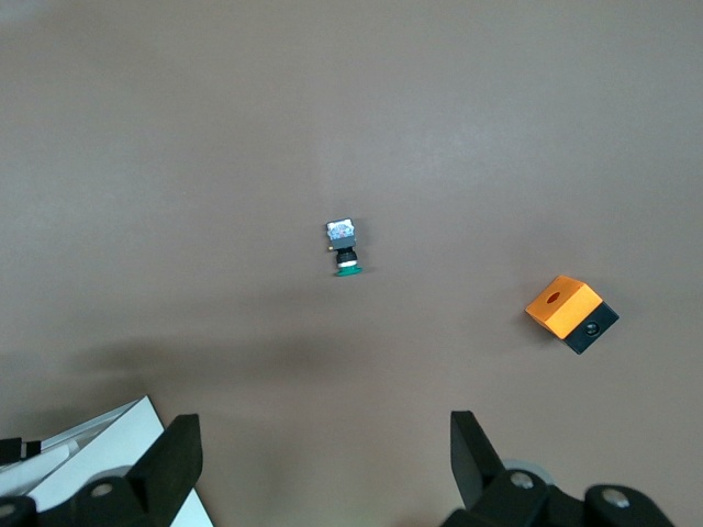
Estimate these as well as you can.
The end effector reaches the green-capped button near (346, 249) with its fingertips after moving 0.5 cm right, 3.1 cm up and 43.9 cm forward.
